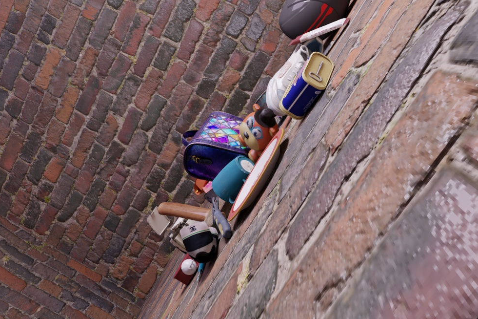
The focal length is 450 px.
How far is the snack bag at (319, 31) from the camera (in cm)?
112.8
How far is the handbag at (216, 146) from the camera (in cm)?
131.7
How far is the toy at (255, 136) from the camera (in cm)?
113.4
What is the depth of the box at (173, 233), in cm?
147.0
